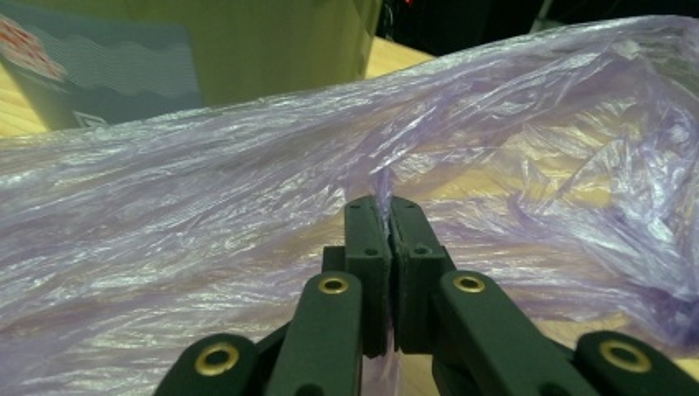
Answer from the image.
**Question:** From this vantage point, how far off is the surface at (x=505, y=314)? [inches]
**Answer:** 2.5

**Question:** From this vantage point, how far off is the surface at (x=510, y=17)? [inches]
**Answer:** 65.0

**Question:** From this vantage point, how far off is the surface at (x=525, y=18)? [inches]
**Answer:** 64.7

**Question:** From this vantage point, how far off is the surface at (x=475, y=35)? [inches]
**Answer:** 61.6

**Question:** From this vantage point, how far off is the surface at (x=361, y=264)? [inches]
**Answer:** 3.2

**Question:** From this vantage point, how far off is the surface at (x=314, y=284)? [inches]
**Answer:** 2.9

